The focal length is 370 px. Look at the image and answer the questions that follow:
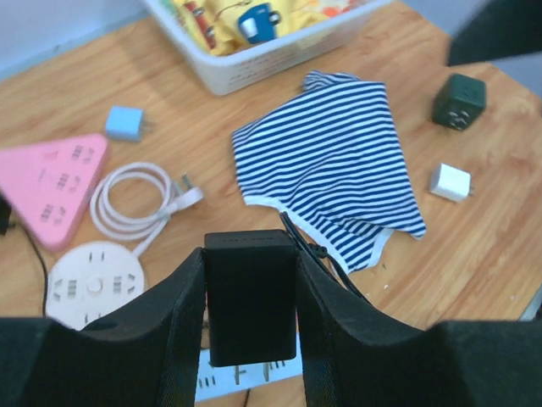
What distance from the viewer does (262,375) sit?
0.36 m

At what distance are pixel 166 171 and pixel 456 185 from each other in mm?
391

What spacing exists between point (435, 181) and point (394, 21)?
36.1cm

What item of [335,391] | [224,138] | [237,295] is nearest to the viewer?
[335,391]

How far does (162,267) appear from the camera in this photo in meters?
0.42

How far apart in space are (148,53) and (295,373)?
1.656ft

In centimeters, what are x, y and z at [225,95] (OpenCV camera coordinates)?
(-6.9, -16.4, 55.4)

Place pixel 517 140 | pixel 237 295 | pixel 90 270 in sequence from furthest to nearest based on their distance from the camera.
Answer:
1. pixel 517 140
2. pixel 90 270
3. pixel 237 295

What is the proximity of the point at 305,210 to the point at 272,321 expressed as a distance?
341 mm

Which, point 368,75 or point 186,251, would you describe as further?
point 368,75

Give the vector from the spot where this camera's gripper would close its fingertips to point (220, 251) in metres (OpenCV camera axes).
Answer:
(-0.011, -0.003, -0.018)

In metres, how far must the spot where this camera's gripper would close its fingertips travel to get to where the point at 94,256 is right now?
0.30

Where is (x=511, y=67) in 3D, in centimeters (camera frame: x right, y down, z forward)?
(43.7, -24.7, 68.1)

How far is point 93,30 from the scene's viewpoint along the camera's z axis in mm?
583

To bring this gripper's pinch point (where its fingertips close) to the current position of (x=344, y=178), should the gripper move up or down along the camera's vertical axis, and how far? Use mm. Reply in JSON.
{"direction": "up", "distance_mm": 53}

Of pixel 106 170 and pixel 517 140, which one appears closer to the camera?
pixel 106 170

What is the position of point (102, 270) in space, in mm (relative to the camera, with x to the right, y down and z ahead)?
(-180, 71, 379)

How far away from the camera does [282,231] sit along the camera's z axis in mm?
148

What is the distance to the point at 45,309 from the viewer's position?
35.3cm

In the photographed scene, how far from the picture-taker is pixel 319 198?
1.562 ft

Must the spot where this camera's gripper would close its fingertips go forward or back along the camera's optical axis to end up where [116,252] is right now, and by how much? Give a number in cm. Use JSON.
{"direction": "forward", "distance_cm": 24.1}

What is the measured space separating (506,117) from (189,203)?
541mm

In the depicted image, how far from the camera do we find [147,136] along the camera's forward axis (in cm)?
50.0

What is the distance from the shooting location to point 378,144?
51.2 centimetres

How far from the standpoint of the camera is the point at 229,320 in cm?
13.6

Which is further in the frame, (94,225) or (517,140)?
(517,140)
